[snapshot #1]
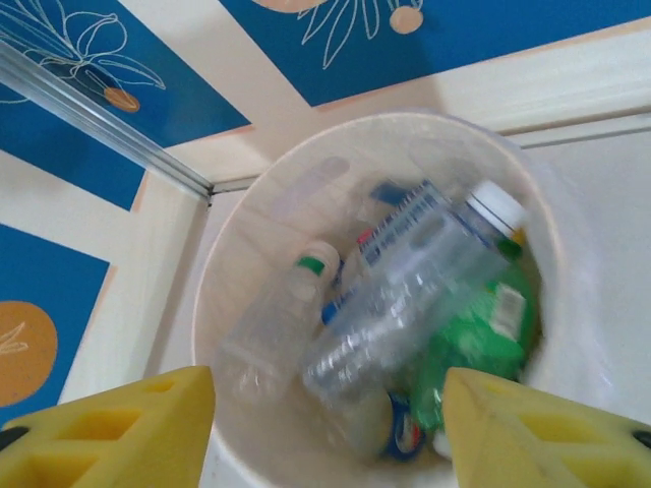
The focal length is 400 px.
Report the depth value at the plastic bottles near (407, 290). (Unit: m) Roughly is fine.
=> That's 0.27 m.
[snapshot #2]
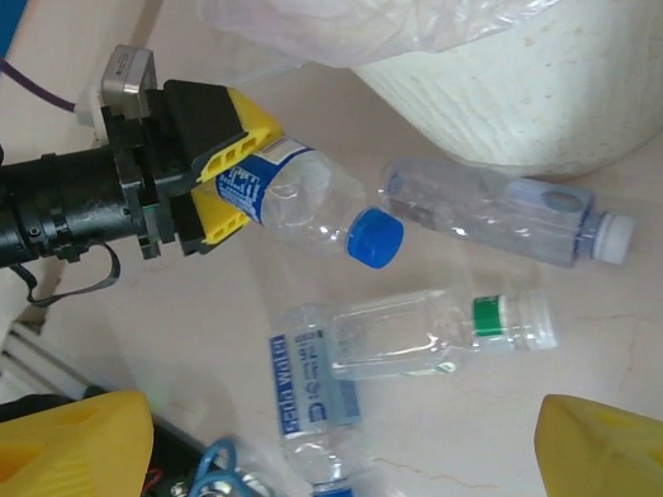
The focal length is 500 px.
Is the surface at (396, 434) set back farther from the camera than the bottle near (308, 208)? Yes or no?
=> Yes.
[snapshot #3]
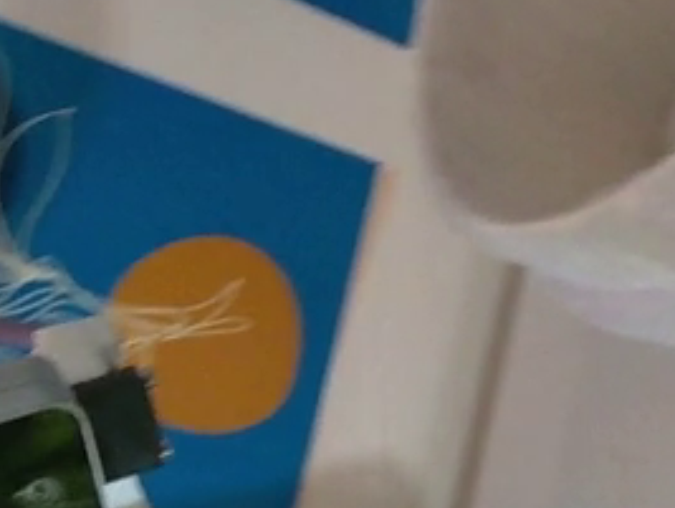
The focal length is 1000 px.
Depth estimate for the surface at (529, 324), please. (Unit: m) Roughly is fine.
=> Roughly 0.83 m.
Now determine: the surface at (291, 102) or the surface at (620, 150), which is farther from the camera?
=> The surface at (291, 102) is more distant.
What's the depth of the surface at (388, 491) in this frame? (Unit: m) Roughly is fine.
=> Roughly 0.87 m from the viewpoint.
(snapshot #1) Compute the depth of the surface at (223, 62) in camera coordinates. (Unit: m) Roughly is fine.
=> Maybe 0.56 m.
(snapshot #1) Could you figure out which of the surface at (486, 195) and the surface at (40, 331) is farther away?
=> The surface at (40, 331), I'd say.
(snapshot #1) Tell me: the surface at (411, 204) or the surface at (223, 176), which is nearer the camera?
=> Should be the surface at (411, 204).
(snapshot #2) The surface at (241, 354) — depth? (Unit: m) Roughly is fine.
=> That's 0.49 m.
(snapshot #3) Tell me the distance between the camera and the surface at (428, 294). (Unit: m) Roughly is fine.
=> Its depth is about 0.91 m.
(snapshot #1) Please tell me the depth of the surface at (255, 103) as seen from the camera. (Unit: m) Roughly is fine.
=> Roughly 0.63 m.
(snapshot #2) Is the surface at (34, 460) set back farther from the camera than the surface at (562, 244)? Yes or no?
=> No.
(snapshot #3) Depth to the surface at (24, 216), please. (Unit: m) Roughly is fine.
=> The camera is 0.80 m from the surface at (24, 216).
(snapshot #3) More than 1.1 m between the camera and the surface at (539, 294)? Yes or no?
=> No.
